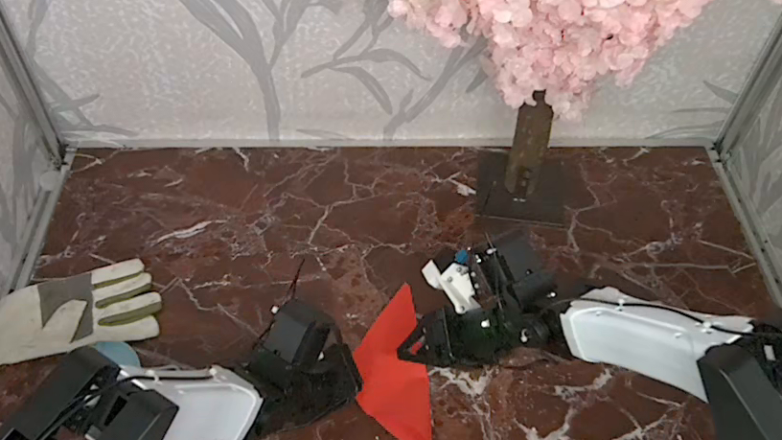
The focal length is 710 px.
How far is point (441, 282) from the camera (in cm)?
88.1
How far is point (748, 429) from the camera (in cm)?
49.2
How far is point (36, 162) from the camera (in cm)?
123.5
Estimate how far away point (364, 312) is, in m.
1.019
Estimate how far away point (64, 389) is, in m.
0.504
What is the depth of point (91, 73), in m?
1.159
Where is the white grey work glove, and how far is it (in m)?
(116, 303), 1.019 m
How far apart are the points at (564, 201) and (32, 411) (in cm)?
88.1
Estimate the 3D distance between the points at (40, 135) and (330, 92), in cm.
50.9
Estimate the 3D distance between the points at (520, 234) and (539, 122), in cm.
31.1
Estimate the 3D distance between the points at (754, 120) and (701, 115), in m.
0.084
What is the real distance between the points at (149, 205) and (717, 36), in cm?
95.0
